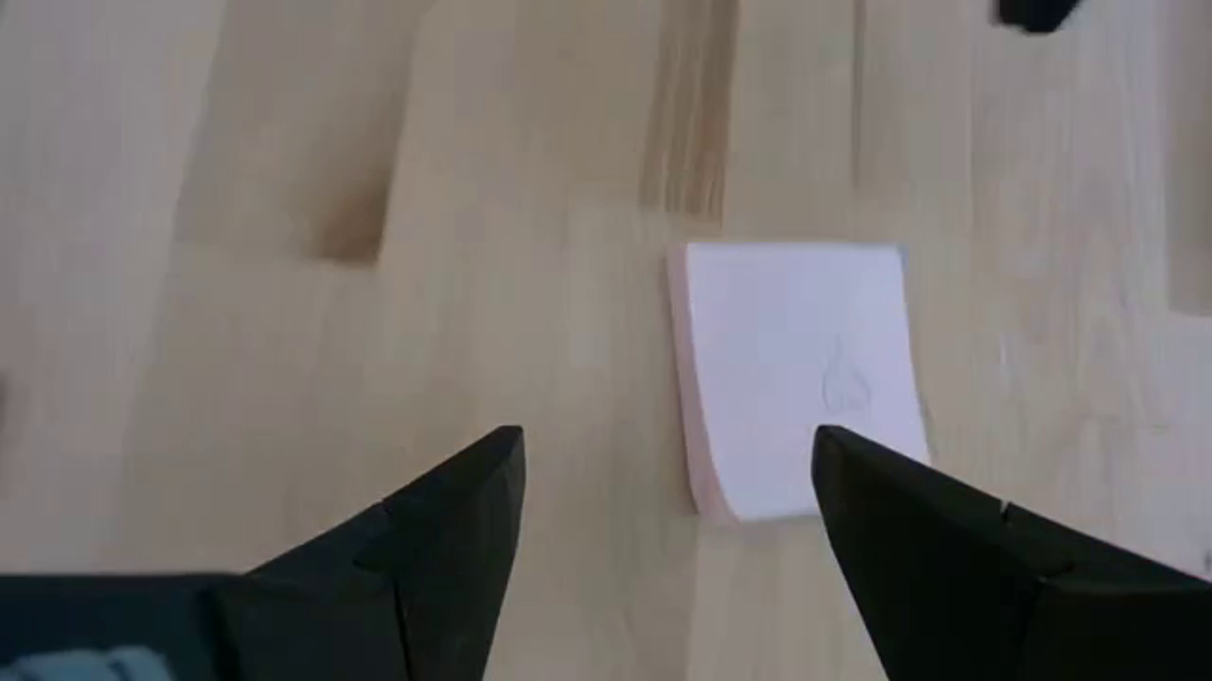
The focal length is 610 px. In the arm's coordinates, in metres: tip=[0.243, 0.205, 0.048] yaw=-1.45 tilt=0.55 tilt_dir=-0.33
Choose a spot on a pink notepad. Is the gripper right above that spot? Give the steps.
Pink notepad: at (788, 309)
Spot straight below the gripper: (589, 439)
Error right in the picture ≈ 0.058 m
Error up in the picture ≈ 0.037 m
Picture right, in the arm's axes = (cos(yaw), sin(yaw)) = (cos(-1.45), sin(-1.45)) = (0.121, -0.993)
Picture up, in the arm's axes = (-sin(yaw), cos(yaw)) = (0.993, 0.121)
Move = error right * picture right + error up * picture up = 0.058 * (0.121, -0.993) + 0.037 * (0.993, 0.121) = (0.044, -0.053) m
New position = tip + move = (0.243, 0.205) + (0.044, -0.053) = (0.287, 0.152) m
Distance to move = sqrt(0.044^2 + (-0.053)^2) = 0.069 m
Lined up (within 0.02 m)? 0.069 >= 0.02, so no
